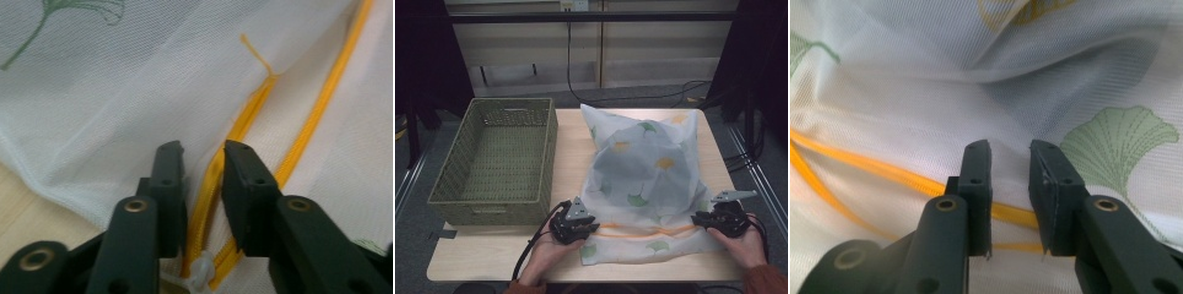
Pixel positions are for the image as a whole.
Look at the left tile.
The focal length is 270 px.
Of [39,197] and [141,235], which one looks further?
[39,197]

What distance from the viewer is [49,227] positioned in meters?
0.094

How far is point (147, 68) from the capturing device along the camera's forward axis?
0.137 metres

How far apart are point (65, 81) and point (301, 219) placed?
0.129 meters

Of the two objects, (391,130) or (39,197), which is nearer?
(39,197)

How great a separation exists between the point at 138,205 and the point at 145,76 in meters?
0.080

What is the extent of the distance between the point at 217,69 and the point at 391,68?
0.382 ft

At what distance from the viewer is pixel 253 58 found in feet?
0.501

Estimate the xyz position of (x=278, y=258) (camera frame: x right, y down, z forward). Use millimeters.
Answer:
(23, 32, 76)

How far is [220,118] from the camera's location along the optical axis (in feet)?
0.448

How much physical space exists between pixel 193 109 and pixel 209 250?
0.066 m

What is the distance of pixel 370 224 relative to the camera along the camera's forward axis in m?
0.121

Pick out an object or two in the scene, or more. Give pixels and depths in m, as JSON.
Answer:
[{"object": "orange zipper tape", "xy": [251, 115], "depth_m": 0.147}]

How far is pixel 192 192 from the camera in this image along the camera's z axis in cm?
11.3

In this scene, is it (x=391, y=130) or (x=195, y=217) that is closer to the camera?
(x=195, y=217)

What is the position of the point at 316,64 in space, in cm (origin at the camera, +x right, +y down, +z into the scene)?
(7.7, -5.3, 17.6)

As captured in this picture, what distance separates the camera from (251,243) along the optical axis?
0.265 feet

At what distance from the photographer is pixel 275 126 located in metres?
0.144
